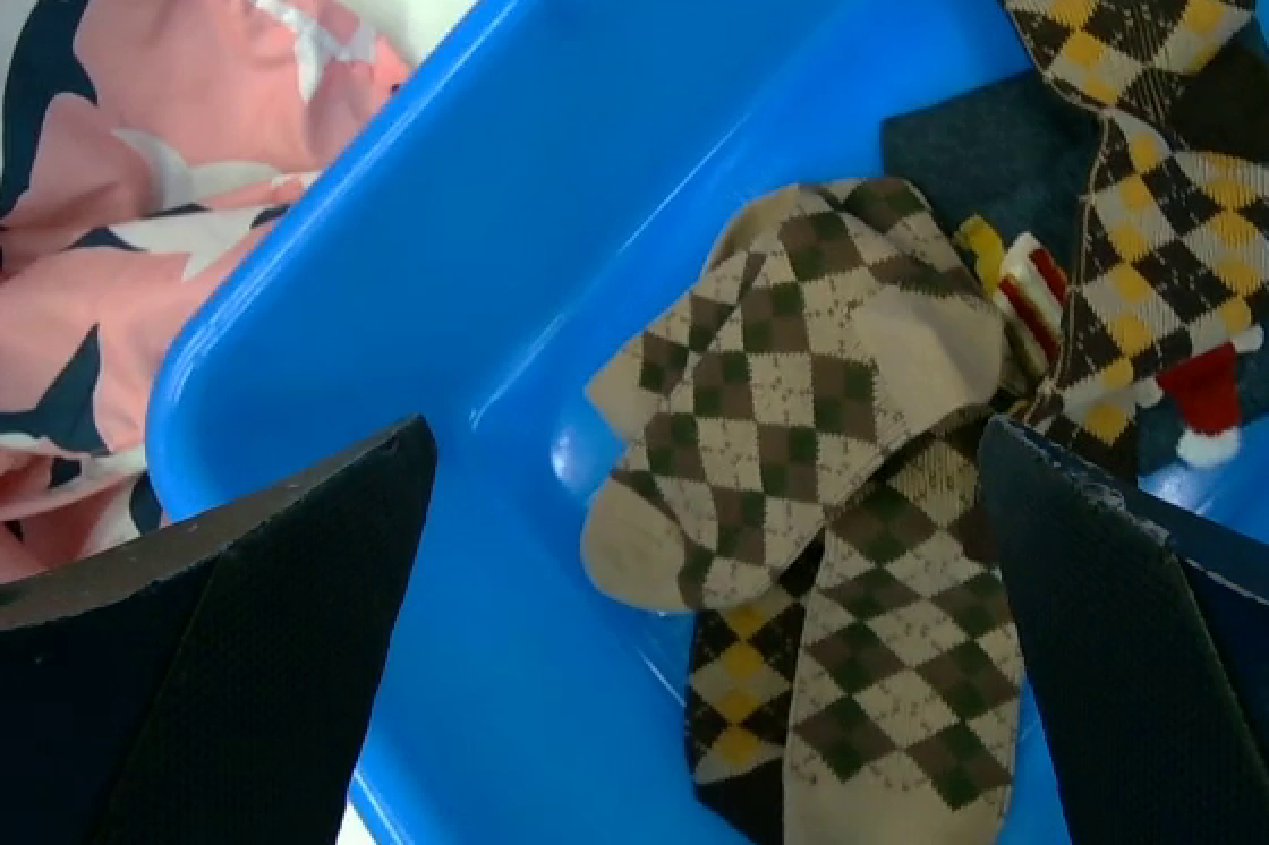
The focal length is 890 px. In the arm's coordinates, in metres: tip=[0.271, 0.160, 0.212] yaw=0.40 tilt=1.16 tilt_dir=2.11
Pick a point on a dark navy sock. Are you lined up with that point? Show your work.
Dark navy sock: pixel (1020, 168)
Spot straight below the gripper: (841, 492)
Offset right in the picture ≈ 0.064 m
Offset up in the picture ≈ 0.116 m
Picture right, in the arm's axes = (cos(yaw), sin(yaw)) = (cos(0.40), sin(0.40)) = (0.921, 0.389)
Picture up, in the arm's axes = (-sin(yaw), cos(yaw)) = (-0.389, 0.921)
Move = offset right × picture right + offset up × picture up = 0.064 × (0.921, 0.389) + 0.116 × (-0.389, 0.921) = (0.014, 0.132) m
New position = tip + move = (0.271, 0.160) + (0.014, 0.132) = (0.285, 0.292) m
Distance to move = √(0.014² + 0.132²) = 0.133 m
Lined up (within 0.02 m)? 0.133 ≥ 0.02, so no
